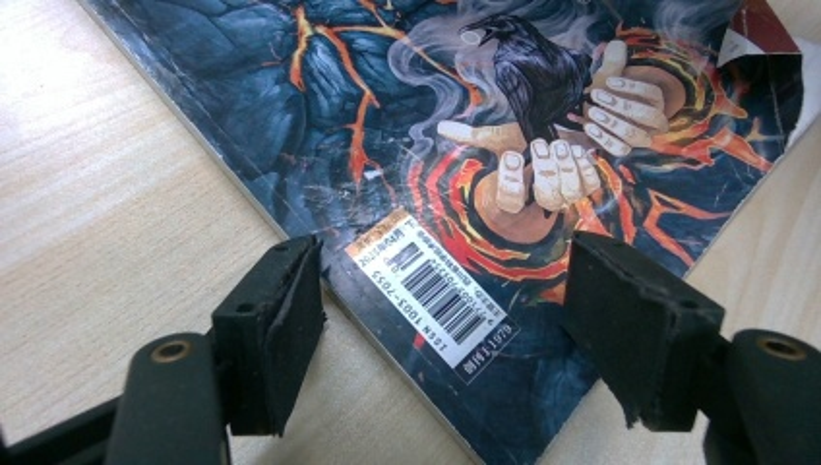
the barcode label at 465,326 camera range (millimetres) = 100
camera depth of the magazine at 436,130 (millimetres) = 127
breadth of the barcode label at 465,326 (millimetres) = 19
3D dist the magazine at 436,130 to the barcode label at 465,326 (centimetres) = 6
